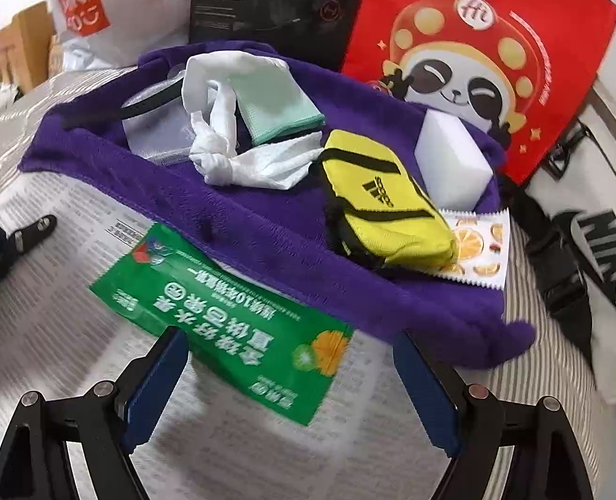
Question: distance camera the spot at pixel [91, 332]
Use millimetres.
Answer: 108 millimetres

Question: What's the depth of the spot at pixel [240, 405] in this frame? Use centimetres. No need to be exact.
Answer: 11 centimetres

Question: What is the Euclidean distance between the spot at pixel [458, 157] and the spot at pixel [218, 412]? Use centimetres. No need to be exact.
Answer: 20 centimetres

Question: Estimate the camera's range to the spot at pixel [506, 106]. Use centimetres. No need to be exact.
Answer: 20 centimetres

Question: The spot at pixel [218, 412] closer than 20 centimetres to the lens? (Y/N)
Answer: Y

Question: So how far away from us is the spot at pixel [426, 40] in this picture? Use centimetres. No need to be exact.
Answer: 19 centimetres

